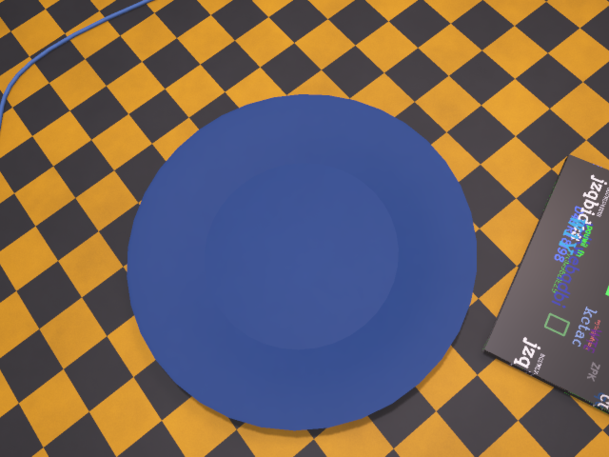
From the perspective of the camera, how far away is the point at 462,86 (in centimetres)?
46.0

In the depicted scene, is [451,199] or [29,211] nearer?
[451,199]

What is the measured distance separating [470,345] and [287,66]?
27.2cm

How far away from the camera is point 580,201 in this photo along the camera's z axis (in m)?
0.41

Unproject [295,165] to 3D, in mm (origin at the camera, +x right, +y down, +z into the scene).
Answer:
(-7, -50, 445)

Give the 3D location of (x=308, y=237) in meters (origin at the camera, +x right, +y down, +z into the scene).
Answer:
(0.003, 0.007, 0.423)

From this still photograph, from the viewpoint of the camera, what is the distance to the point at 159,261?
1.372 feet

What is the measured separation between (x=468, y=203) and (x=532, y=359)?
0.12 metres

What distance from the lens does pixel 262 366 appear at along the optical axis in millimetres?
389

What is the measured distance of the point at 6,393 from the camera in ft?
1.34

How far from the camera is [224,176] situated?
0.44 m

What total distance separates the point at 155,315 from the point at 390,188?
19.6cm

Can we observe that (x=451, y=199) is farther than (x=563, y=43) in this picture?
No

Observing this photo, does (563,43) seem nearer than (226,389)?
No

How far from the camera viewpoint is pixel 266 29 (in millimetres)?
499

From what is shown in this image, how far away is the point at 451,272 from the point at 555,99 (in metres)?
0.17

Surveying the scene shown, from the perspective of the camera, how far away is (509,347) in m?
0.38
